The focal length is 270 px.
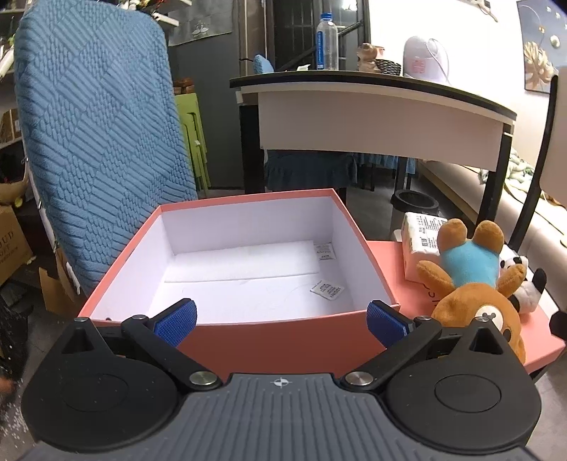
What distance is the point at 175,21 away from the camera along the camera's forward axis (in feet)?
3.601

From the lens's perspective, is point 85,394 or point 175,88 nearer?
point 85,394

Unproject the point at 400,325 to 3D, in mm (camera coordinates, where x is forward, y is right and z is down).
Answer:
(99, 50, 37)

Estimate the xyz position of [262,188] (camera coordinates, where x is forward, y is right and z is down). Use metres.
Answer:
(0.717, -0.051, -0.136)

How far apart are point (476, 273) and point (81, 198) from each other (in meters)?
0.474

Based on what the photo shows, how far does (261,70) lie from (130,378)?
1.234 meters

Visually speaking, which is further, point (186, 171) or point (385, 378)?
point (186, 171)

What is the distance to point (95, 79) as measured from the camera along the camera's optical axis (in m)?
0.254

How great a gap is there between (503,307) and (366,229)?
1.273m

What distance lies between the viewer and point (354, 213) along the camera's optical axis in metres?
1.611

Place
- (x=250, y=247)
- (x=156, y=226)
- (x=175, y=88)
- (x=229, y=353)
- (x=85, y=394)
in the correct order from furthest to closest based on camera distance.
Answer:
(x=175, y=88) > (x=250, y=247) > (x=156, y=226) > (x=229, y=353) > (x=85, y=394)

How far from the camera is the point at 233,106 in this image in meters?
1.663

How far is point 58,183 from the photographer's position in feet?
0.701

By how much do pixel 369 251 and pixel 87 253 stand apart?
0.337 metres

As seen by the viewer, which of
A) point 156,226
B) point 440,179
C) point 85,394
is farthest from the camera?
point 440,179

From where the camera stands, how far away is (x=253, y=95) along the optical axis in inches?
22.90

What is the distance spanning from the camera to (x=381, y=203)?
1729mm

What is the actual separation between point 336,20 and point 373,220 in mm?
1891

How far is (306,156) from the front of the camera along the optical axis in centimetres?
121.1

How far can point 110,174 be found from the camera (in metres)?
0.310

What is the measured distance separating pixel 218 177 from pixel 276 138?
1413mm

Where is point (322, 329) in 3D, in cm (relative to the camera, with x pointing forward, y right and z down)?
(21.9, 3.6, 7.9)

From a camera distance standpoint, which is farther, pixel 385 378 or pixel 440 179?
pixel 440 179
